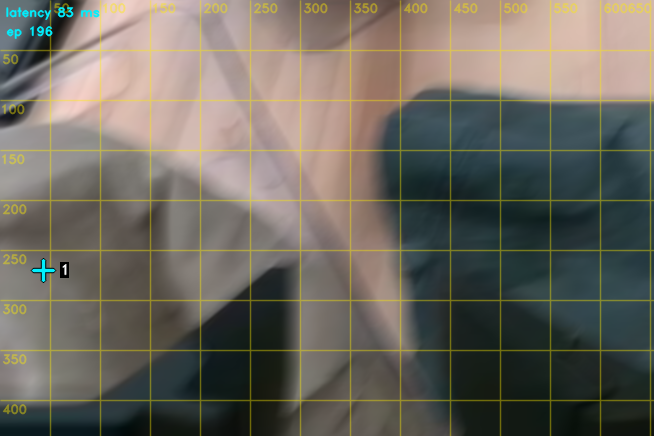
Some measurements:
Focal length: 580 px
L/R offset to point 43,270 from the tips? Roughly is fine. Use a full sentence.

I need to move sideways to line up with point 43,270, and the move is 4 inches left.

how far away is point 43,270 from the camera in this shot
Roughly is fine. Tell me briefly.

The distance from the camera to point 43,270 is 7 inches.

